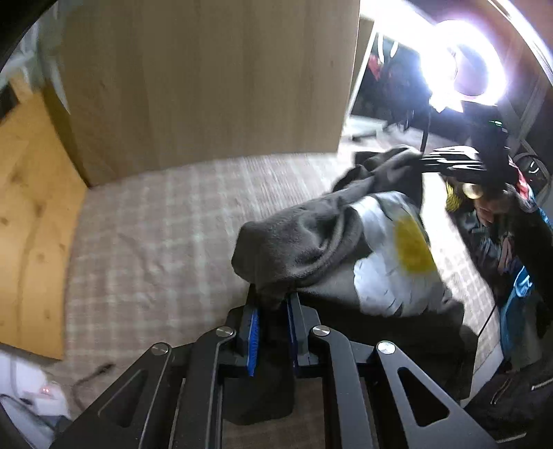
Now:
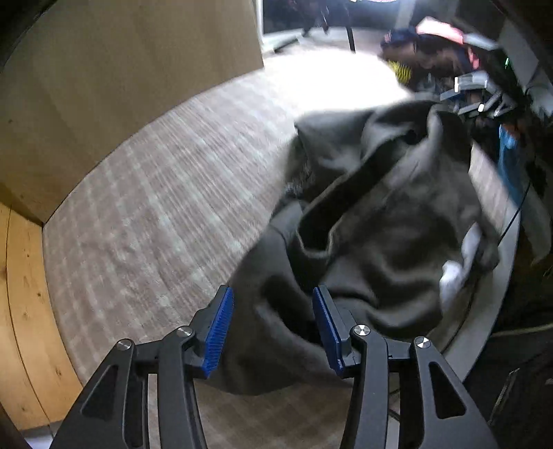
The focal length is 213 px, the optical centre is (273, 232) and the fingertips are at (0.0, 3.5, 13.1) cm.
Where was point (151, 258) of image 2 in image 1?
[176, 285]
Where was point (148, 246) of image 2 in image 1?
[177, 274]
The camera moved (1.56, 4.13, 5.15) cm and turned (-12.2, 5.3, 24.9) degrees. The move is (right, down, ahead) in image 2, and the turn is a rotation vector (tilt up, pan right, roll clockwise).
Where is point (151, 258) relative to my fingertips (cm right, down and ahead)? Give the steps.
Same point in image 1: (176, 285)
Lens distortion: too large to triangulate
Estimated depth: about 21.5 cm
Right of the camera: about -14.2 cm
Down from the camera: about 3.0 cm
Offset = (right, down, depth) - fingertips = (-14.2, 3.0, 21.5) - (0.0, 3.5, 13.1) = (-14.2, -0.5, 8.4) cm
Between the fingers? no
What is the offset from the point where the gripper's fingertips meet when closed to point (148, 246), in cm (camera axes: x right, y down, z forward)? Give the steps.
Same point in image 1: (177, 274)
Lens distortion: too large to triangulate
Estimated depth: about 22.0 cm
Right of the camera: about -14.8 cm
Down from the camera: about 1.7 cm
Offset = (right, down, depth) - fingertips = (-14.8, 1.7, 22.0) - (0.0, 3.5, 13.1) = (-14.8, -1.8, 8.9) cm
Between the fingers? no
